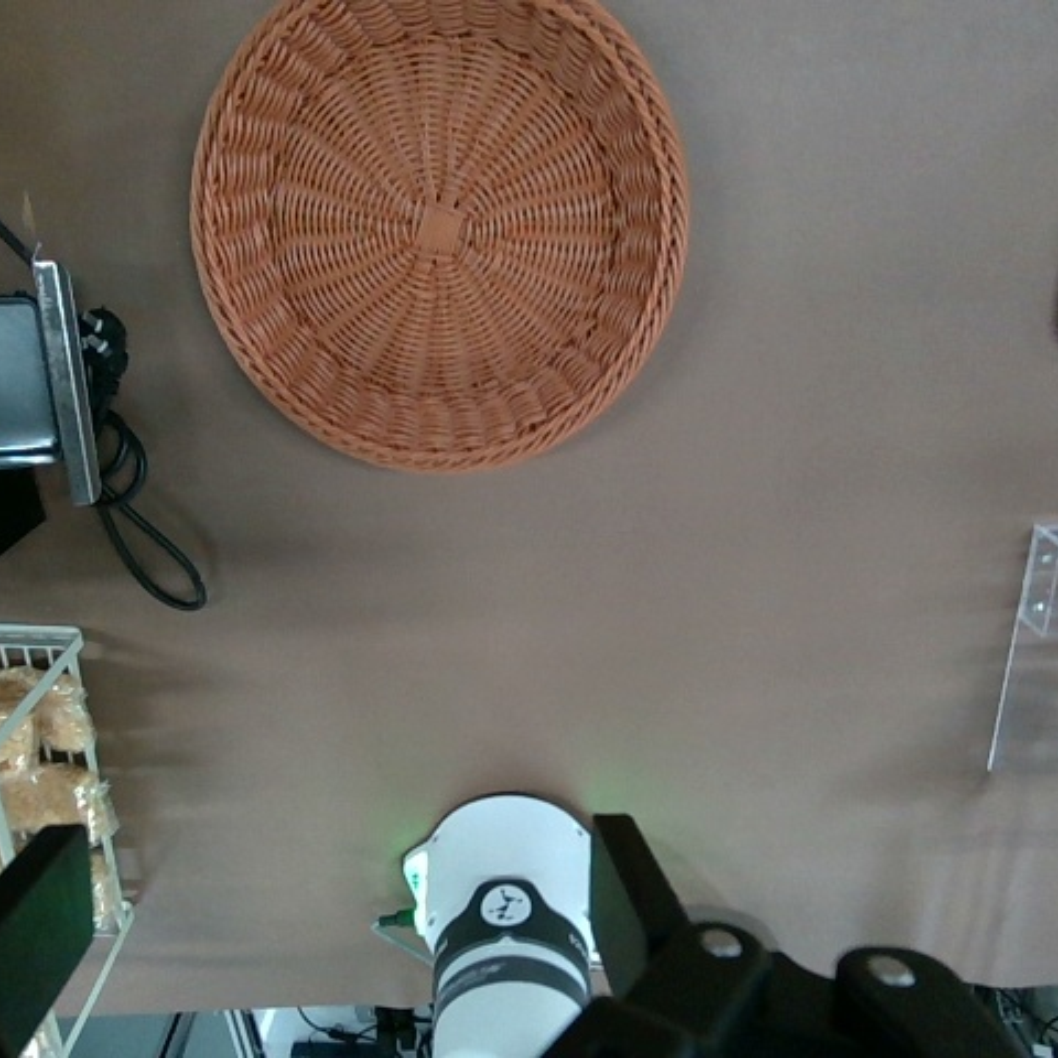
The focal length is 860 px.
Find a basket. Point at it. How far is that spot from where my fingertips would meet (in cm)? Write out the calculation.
Where the fingertips would meet: pixel (401, 814), depth ~ 16.3 cm
Basket: pixel (441, 203), depth ~ 54.0 cm
Ahead = object depth - fingertip depth = 54.0 - 16.3 = 37.7 cm
Right of the fingertips ~ -0.2 cm
Down from the fingertips ~ -26.6 cm
Total distance = sqrt(ahead**2 + right**2 + down**2) = sqrt(37.7**2 + (-0.2)**2 + (-26.6)**2) = 46.1 cm
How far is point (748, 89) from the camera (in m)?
0.513
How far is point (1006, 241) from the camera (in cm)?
54.2
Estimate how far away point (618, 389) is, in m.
0.537
